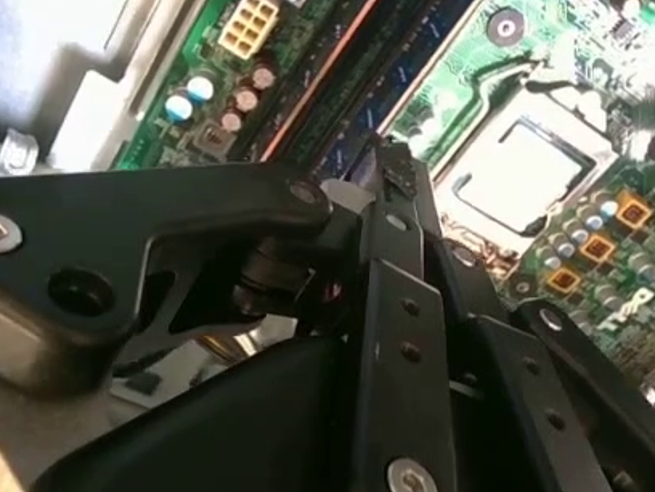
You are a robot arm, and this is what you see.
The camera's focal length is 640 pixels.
Operator: Check whether the distance from the camera to pixel column 432, row 65 is below 9 cm. True or false?
Robot: False
Operator: Check whether the distance from the camera to pixel column 56, row 301 is below 3 cm. True or false?
Robot: False
Operator: Check whether the distance from the camera to pixel column 381, row 221 is below 6 cm. True or false?
Robot: False
Operator: Check whether the distance from the camera to pixel column 90, row 113 is below 51 cm. True or false?
Robot: True
Operator: Check whether the distance from the camera to pixel column 98, row 44 is below 8.8 cm. True or false?
Robot: False
